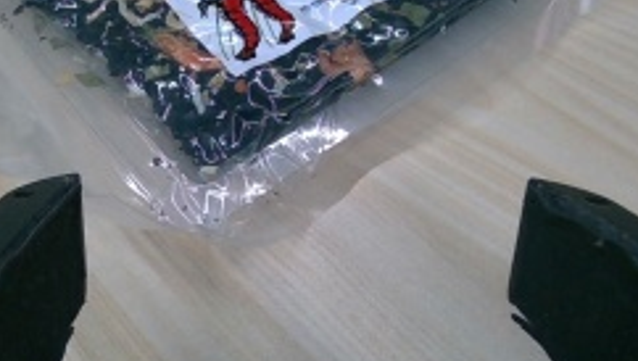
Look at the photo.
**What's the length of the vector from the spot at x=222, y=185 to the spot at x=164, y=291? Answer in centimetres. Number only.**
4

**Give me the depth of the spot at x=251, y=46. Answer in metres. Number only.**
0.19

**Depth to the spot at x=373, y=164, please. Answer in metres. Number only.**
0.18

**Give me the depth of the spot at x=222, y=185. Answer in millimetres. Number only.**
172

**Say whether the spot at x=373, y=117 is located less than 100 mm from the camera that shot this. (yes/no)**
No

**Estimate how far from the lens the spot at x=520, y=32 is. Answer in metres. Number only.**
0.22

